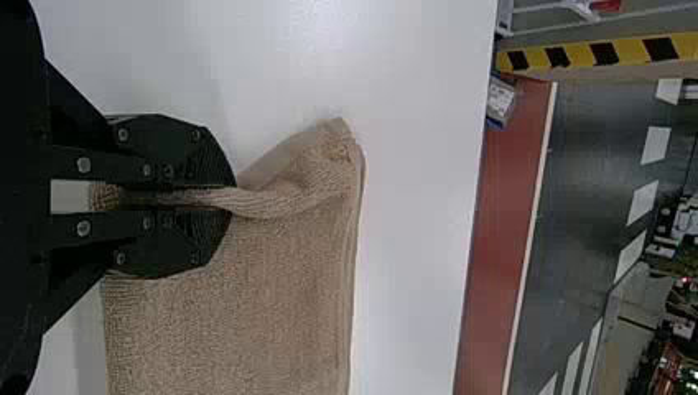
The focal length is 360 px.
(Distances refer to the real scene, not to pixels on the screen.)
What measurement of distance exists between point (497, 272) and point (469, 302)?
355 mm

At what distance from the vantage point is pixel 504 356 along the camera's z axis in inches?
118.13

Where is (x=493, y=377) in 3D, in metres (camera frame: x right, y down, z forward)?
(1.201, 1.519, 2.953)

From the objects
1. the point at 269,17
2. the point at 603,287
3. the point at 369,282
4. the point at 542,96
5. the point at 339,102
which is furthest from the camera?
the point at 603,287

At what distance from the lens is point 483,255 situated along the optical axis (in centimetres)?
238.4

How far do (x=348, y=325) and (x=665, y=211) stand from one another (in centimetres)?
951.9

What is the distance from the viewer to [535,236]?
2.862 m

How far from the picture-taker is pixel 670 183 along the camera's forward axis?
24.130ft

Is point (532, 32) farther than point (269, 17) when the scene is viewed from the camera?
Yes

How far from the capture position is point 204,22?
7.26 inches

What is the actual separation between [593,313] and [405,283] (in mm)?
5769

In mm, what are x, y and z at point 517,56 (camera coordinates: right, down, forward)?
(861, -712, 1810)

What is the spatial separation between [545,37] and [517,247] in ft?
5.198

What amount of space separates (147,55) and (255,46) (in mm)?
58

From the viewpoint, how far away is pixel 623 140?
13.750 feet

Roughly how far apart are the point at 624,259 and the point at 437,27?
6.948 m

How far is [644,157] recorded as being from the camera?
5171 mm

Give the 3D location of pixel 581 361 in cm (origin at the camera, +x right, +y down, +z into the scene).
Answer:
(319.5, 227.3, 484.4)

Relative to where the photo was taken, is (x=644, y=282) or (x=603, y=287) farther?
(x=644, y=282)

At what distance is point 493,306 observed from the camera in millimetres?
2675

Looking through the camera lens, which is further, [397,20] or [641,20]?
[641,20]

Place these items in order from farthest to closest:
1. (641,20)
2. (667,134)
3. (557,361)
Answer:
(667,134)
(557,361)
(641,20)

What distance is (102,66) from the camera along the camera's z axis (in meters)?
0.160
